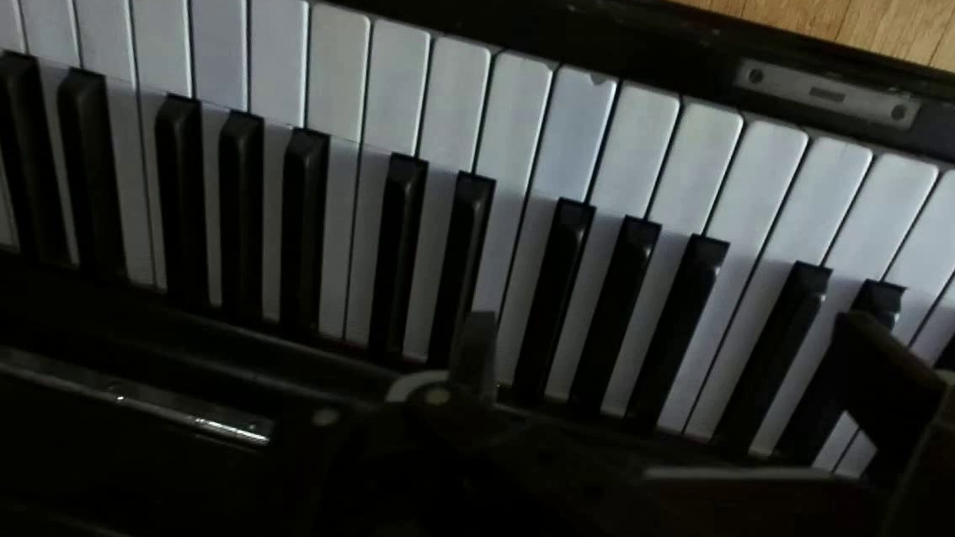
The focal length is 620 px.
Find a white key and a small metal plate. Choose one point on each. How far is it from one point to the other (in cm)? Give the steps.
White key: pixel (582, 98), depth ≈ 22.7 cm
Small metal plate: pixel (881, 107), depth ≈ 23.3 cm
Difference across the image ≈ 11.3 cm
Depth difference = 23.3 - 22.7 = 0.6 cm
Total distance = √(difference across the image² + depth difference²) = √(11.3² + 0.6²) = 11.3 cm
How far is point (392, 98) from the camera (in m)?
0.237
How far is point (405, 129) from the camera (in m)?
0.241
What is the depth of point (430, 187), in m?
0.250
